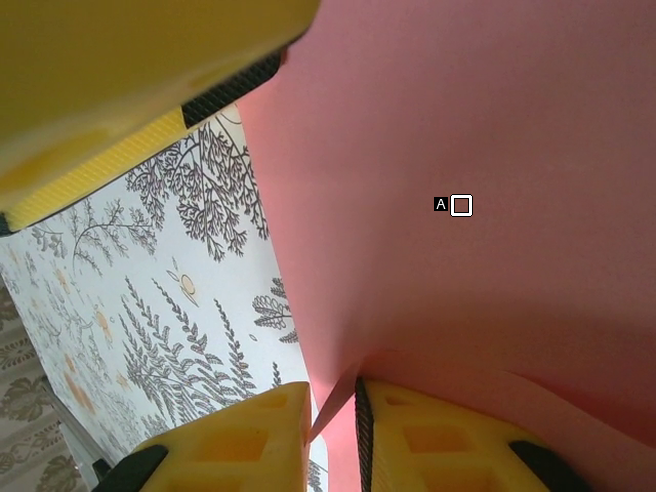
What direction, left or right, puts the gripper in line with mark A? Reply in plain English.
Relative to the end effector, mark A falls on the right.

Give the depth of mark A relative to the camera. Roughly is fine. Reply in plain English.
Mark A lies at roughly 6 centimeters from the camera.

